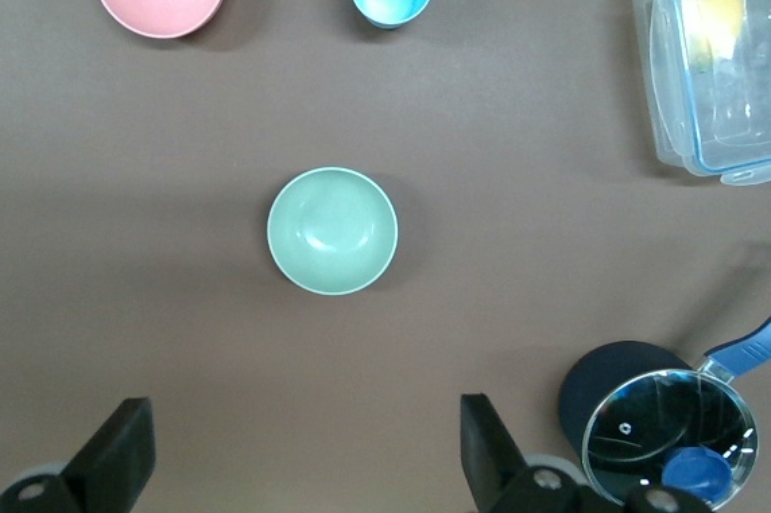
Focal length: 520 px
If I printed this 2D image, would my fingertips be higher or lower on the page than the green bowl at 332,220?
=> Lower
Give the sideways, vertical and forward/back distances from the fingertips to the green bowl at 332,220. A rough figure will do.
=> Right 3 millimetres, up 3 millimetres and forward 417 millimetres
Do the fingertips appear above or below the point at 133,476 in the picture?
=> Above
